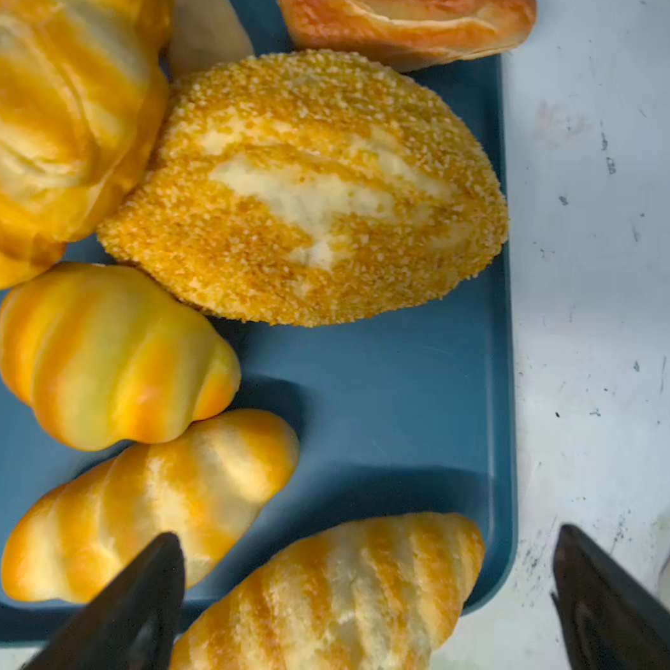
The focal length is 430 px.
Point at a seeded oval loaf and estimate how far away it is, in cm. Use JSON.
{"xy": [308, 189], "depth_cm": 14.5}
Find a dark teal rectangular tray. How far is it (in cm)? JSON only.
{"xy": [388, 409], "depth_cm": 21.6}
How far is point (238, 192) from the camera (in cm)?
14.5
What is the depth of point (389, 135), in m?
0.14
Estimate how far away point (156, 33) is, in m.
0.14
